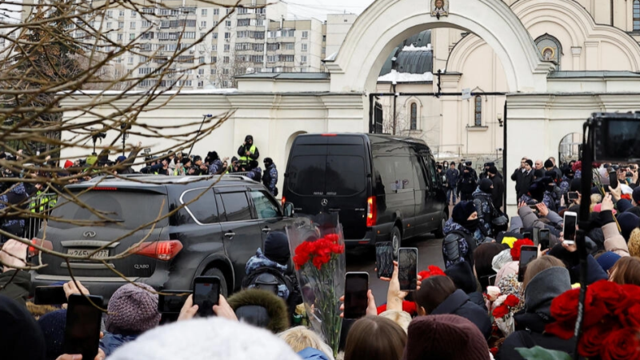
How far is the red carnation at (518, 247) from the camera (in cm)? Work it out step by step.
Opposite edges: (512, 260), (532, 240)
Actual span: about 25.7 cm
Apparent span = sqrt((532 - 512)^2 + (260 - 240)^2) = 28 px
Focal length: about 710 px
Depth = focal length * actual span / apparent span = 710 * 25.7 / 28 = 651.7 cm
